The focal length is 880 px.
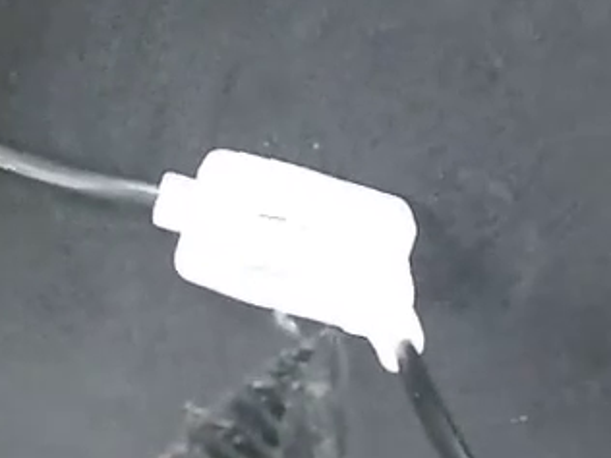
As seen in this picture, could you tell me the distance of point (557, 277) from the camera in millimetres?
213

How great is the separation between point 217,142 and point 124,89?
23 millimetres

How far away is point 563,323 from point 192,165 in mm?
99

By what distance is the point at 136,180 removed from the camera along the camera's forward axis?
8.18 inches

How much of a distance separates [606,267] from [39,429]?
14.6cm

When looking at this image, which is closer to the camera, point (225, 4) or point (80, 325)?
point (225, 4)

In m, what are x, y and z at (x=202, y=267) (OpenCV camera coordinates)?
(-0.022, 0.009, 0.197)

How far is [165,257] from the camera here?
0.698 feet

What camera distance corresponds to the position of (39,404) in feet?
0.733

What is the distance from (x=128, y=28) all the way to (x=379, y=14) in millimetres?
55

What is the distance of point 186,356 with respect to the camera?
220mm

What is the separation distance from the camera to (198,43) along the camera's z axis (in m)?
0.200

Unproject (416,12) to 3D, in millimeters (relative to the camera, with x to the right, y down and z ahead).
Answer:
(25, -49, 197)

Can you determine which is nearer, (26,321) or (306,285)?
(306,285)

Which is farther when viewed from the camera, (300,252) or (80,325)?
(80,325)

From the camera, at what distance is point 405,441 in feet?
0.739

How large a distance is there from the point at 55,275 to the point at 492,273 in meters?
0.104

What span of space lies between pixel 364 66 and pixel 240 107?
1.17 inches

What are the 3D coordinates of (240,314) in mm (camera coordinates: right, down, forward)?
(-16, 21, 216)

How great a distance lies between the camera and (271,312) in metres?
0.216

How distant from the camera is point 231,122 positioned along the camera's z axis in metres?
0.204
